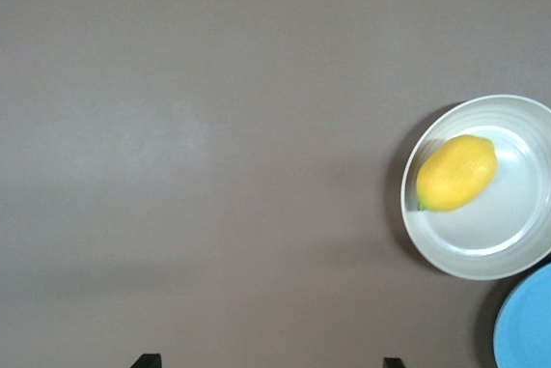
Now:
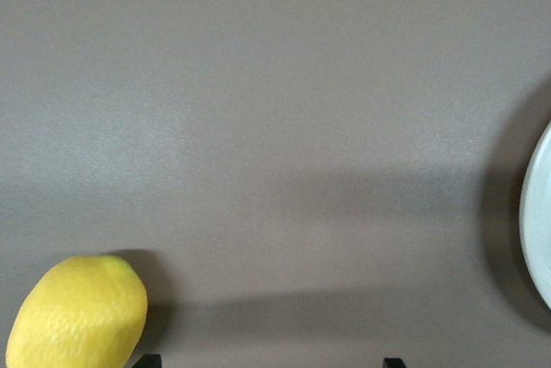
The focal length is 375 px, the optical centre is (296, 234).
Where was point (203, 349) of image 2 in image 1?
[227, 284]
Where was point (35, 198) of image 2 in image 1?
[133, 203]
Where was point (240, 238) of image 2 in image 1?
[245, 220]
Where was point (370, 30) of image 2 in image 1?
[311, 101]
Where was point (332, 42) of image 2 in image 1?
[290, 109]
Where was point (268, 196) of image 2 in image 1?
[260, 196]
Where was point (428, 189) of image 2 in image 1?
[351, 188]
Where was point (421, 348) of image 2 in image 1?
[354, 281]
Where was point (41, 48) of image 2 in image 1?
[135, 124]
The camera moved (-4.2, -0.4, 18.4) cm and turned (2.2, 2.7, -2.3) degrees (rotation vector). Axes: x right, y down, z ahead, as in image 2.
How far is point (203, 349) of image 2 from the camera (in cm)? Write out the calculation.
In image 1: (227, 284)
Lens distortion: small
With the camera's turn undone = (227, 284) rotated by (-2.2, -2.7, 2.3) degrees = (206, 296)
Parallax in y = 296 - 349 = -53 px
Pixels from centre = 296 - 234 = 62 px
Depth = (focal length * move down - pixels from centre * move ahead) / parallax = (375 * (-0.4) - 62 * 18.4) / (-53) = (-150 - 1140.8) / (-53) = -1290.8 / (-53) = 24.4 cm
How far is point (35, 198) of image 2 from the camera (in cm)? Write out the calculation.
In image 1: (133, 203)
Lens distortion: small
With the camera's turn undone = (133, 203) rotated by (-2.2, -2.7, 2.3) degrees = (113, 210)
Parallax in x = 113 - 35 = 78 px
Pixels from centre = 113 - 296 = -183 px
Depth = (focal length * move right - pixels from centre * move ahead) / parallax = (375 * (-4.2) - (-183) * 18.4) / 78 = (-1575 - (-3367.2)) / 78 = 1792.2 / 78 = 23.0 cm
